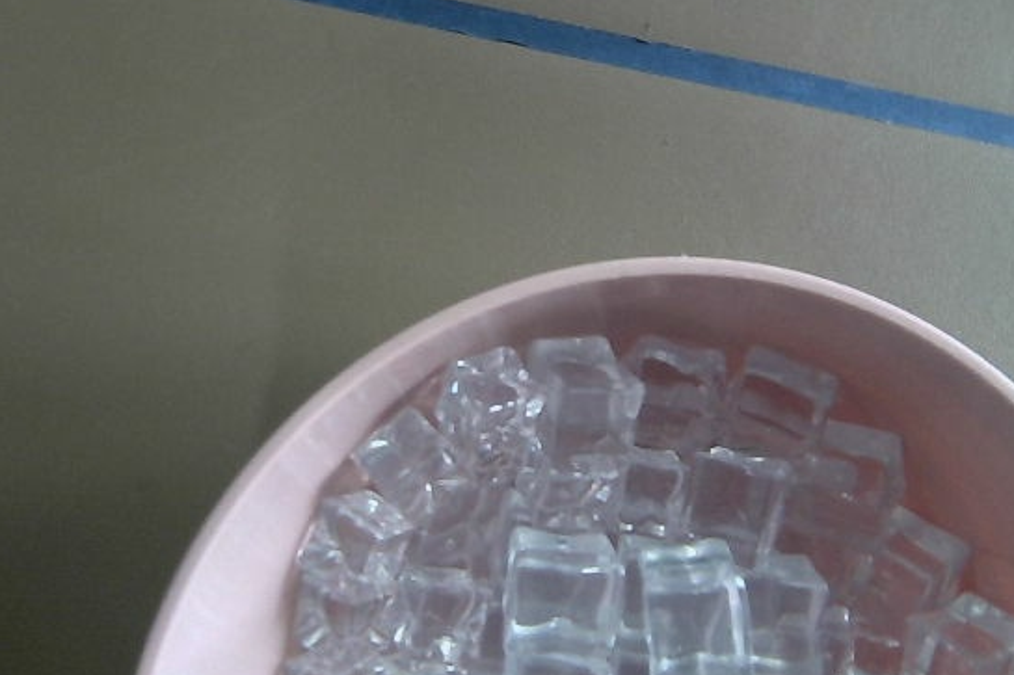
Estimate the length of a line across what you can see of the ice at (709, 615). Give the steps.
Real size: about 2.4 cm
Edge pixels: (644, 620), (748, 613)
Size in pixels = sqrt((748 - 644)^2 + (620 - 613)^2) = 104 px
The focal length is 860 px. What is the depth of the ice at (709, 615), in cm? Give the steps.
Depth = focal length * real size / size in pixels = 860 * 2.4 / 104 = 19.8 cm
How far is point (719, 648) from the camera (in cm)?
19.9
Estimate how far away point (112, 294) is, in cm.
25.6
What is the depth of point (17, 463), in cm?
25.1
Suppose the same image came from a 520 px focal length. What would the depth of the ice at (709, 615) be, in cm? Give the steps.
Depth = focal length * real size / size in pixels = 520 * 2.4 / 104 = 12.0 cm
